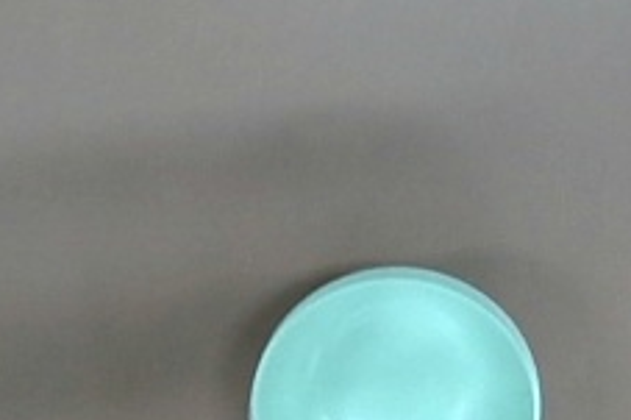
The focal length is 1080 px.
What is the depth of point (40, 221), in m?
0.534
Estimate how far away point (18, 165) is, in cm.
52.9
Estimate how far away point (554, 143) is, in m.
0.528
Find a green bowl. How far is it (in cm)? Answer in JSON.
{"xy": [393, 401], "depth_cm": 54.5}
